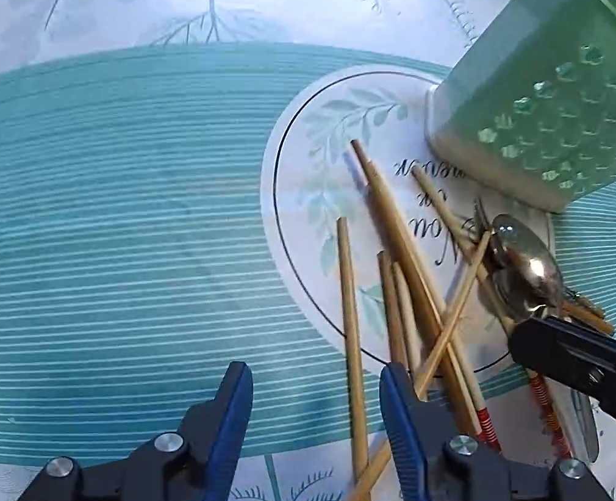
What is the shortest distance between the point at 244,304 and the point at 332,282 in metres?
0.043

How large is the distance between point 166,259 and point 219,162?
0.055 meters

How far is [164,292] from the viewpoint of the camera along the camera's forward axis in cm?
15.8

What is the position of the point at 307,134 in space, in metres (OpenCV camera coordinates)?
(0.000, -0.062, 0.197)

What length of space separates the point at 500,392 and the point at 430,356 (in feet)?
0.207

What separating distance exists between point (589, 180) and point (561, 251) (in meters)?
0.060

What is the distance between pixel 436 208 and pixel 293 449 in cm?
14.7

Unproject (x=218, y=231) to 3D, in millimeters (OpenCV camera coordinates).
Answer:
(-41, -9, 171)

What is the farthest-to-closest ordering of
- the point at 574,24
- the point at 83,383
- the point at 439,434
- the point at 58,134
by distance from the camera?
the point at 58,134
the point at 83,383
the point at 574,24
the point at 439,434

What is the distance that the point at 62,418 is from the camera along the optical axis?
13.0 centimetres

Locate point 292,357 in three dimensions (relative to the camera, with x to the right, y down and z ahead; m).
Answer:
(-0.007, 0.048, 0.164)

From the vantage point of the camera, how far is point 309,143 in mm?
195

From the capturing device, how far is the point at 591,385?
0.133 metres

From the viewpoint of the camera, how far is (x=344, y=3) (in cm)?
23.8

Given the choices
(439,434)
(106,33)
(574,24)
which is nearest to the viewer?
(439,434)

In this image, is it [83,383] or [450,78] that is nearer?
[83,383]

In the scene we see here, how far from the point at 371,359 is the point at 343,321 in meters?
0.023

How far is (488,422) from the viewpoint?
6.79 inches

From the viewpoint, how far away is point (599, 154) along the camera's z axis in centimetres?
16.0

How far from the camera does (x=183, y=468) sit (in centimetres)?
7.0

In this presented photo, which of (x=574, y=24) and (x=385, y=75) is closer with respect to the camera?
(x=574, y=24)

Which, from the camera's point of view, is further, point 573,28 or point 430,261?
point 430,261

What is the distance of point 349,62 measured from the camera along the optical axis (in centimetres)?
22.0
